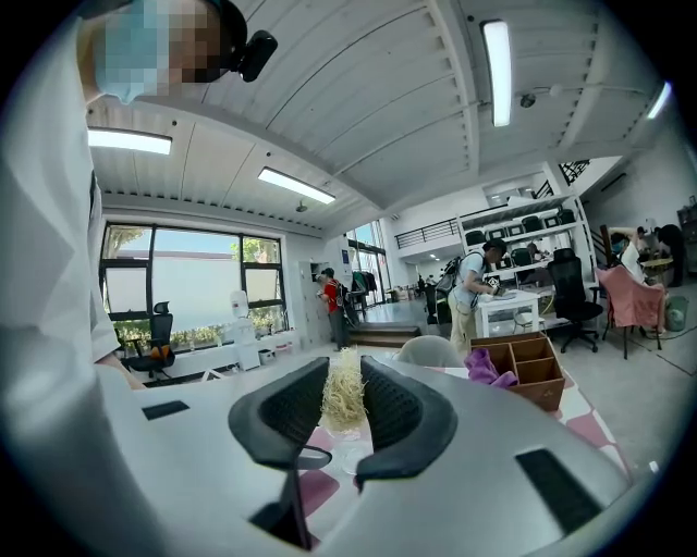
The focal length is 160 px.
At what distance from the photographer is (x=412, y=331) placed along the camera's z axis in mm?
2669

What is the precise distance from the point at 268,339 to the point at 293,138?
121.99 inches

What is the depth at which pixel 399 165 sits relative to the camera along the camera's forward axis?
2.232 meters

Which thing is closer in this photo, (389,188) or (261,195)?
(261,195)

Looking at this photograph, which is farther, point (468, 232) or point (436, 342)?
point (468, 232)

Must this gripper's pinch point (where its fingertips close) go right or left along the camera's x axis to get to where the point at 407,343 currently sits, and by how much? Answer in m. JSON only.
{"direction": "right", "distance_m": 0.336}

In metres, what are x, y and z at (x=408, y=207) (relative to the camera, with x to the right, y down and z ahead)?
(1.300, -1.449, 3.155)

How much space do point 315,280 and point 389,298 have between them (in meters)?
2.877

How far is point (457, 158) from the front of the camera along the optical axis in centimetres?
200.1

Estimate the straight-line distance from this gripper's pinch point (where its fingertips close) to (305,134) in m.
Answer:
2.234

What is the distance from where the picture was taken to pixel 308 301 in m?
3.295

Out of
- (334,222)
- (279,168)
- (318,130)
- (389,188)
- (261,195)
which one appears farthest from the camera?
(334,222)

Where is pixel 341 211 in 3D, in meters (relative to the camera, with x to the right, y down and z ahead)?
(-0.113, -1.478, 3.576)

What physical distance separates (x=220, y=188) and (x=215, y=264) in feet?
4.646

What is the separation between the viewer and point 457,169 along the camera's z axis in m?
2.272

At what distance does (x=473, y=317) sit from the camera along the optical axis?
1.466 meters

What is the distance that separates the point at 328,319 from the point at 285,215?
2.469m

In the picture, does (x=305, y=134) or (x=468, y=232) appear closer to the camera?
(x=305, y=134)

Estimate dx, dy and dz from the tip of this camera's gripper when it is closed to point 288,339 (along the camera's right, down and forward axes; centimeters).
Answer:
(-112.3, 117.5, 287.3)

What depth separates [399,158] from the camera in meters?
2.066

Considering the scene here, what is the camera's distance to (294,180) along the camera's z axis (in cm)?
182.7

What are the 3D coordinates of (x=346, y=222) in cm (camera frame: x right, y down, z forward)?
(1.1, -131.9, 387.7)

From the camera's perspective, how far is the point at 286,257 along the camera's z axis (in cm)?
358.0

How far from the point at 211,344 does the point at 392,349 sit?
10.500 ft

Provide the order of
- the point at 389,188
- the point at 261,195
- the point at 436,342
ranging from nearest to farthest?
the point at 436,342 < the point at 261,195 < the point at 389,188

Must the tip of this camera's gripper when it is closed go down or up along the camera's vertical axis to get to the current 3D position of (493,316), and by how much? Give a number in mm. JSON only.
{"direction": "down", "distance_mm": 574}

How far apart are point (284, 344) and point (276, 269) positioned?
1.703 metres
